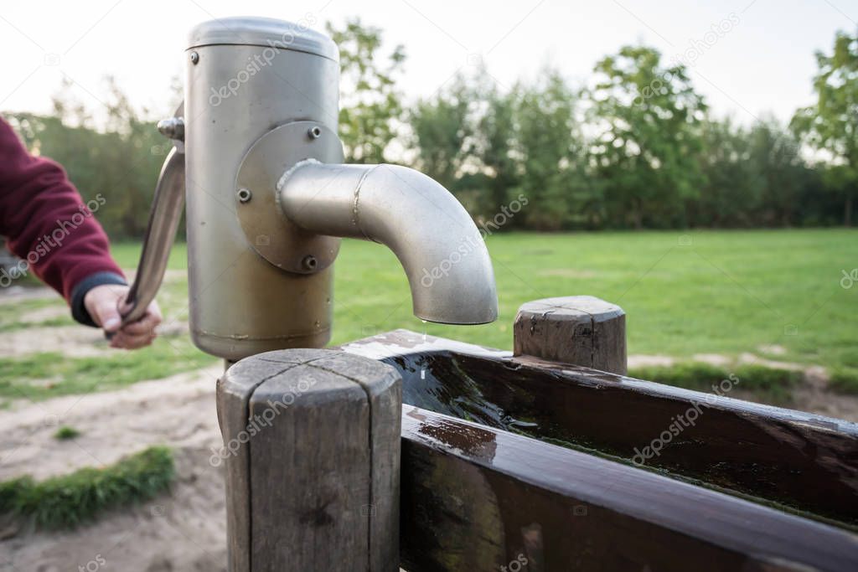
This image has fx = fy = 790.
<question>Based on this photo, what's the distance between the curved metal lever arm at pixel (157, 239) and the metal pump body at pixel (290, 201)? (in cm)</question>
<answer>About 25.1 cm.</answer>
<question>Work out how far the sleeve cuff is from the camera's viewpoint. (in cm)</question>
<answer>About 124.7 cm.</answer>
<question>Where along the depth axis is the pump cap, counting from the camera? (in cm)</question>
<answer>About 90.5 cm.</answer>
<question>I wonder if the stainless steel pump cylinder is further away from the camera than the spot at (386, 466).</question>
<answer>Yep.</answer>
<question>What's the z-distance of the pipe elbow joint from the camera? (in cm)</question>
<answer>About 78.4 cm.</answer>
